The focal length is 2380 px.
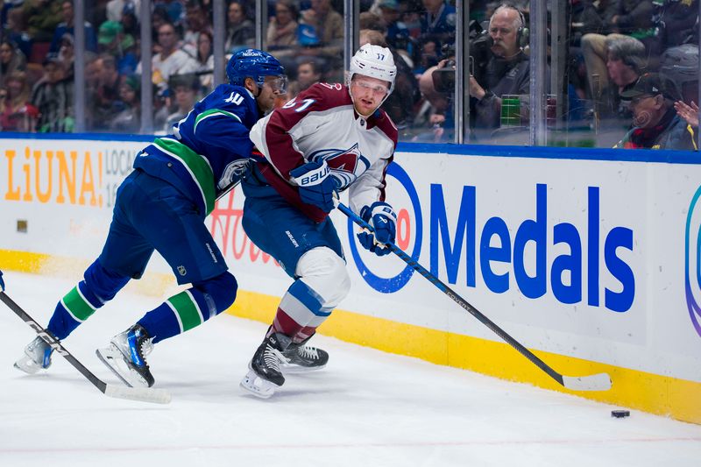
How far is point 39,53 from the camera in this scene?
14484 millimetres

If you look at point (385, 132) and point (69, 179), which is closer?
point (385, 132)

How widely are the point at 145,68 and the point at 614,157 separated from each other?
614 cm

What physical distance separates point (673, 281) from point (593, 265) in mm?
550

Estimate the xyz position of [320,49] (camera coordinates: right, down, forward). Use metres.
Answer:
(-0.14, -0.84, 10.84)

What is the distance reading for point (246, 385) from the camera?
7.40m

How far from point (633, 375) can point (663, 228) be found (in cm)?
48

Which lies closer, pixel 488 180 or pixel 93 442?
pixel 93 442

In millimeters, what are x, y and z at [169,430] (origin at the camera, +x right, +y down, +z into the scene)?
(-490, 534, 6457)

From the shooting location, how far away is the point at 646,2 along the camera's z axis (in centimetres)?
758

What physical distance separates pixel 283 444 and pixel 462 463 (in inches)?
21.8

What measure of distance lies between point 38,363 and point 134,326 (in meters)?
0.66

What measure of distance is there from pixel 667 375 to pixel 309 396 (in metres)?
1.25

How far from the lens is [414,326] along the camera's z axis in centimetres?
901

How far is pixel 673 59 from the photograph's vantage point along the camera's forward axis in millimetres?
7457

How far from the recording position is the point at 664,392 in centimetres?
688

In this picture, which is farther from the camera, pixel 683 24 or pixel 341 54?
pixel 341 54

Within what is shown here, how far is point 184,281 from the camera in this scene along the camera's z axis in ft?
24.0

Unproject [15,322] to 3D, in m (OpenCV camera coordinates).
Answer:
(-1.43, 0.38, 10.16)

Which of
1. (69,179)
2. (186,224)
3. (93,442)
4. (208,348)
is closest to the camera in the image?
(93,442)

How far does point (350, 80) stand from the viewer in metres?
7.39

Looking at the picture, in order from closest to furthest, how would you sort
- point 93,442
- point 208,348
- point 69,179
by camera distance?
point 93,442
point 208,348
point 69,179

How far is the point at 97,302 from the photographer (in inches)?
307
